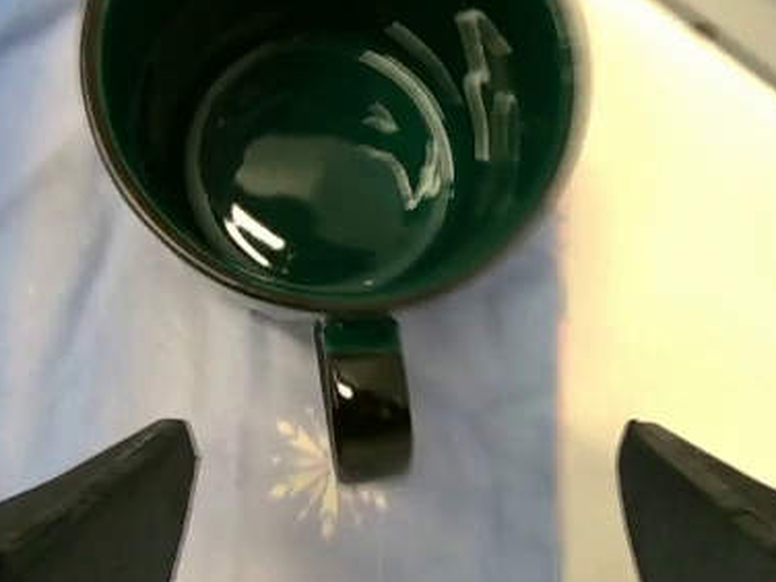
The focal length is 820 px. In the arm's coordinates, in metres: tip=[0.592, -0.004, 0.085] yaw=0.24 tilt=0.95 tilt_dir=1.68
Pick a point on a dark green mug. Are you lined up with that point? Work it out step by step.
Dark green mug: at (333, 98)
Spot straight below the gripper: (394, 434)
Error right in the image ≈ -0.008 m
Error up in the image ≈ 0.084 m
Image right, in the arm's axes = (cos(yaw), sin(yaw)) = (cos(0.24), sin(0.24)) = (0.971, 0.238)
Image up, in the arm's axes = (-sin(yaw), cos(yaw)) = (-0.238, 0.971)
Move = error right × image right + error up × image up = -0.008 × (0.971, 0.238) + 0.084 × (-0.238, 0.971) = (-0.028, 0.080) m
Goal = tip + move = (0.592, -0.004) + (-0.028, 0.080) = (0.564, 0.076) m
Length of the move = √((-0.028)² + 0.080²) = 0.085 m
Lined up (within 0.02 m)? 0.085 ≥ 0.02, so no
